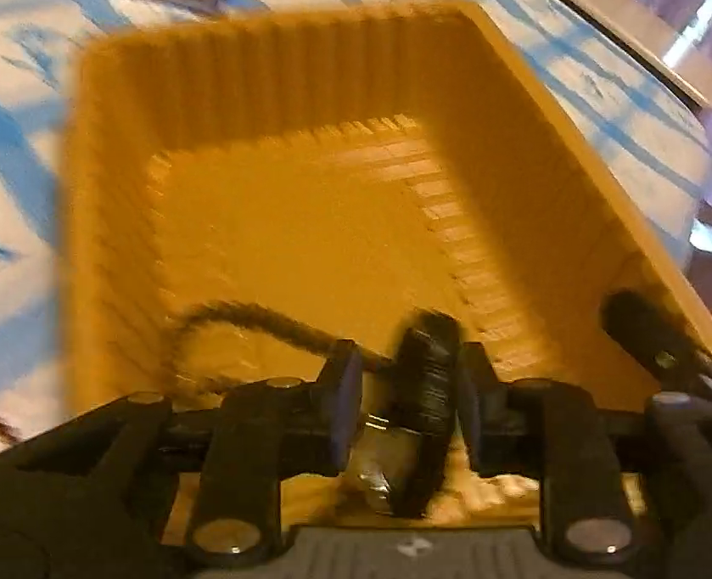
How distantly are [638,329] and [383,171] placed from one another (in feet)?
0.53

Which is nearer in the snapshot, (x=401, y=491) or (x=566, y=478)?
(x=566, y=478)

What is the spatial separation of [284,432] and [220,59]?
0.24 m

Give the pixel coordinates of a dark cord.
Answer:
(254, 322)

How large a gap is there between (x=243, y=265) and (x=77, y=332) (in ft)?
0.34

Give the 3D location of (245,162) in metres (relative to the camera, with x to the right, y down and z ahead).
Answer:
(-0.057, -0.064, 0.315)

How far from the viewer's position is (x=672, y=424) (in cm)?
8.1

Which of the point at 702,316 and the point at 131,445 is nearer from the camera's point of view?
the point at 131,445

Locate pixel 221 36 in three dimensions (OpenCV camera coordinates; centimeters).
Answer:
(-6.6, -11.8, 27.9)

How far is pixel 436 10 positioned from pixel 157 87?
0.483 ft

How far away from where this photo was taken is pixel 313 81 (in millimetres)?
310

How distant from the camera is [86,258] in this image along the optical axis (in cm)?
19.9

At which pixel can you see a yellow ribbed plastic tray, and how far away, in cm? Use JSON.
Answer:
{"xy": [296, 207], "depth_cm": 30.2}

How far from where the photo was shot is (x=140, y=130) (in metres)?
0.29

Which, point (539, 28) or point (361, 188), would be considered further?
point (539, 28)

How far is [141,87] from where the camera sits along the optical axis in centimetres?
28.2

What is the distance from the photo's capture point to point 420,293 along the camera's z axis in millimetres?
281

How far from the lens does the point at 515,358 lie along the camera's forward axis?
26.3cm

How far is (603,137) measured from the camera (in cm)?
52.1
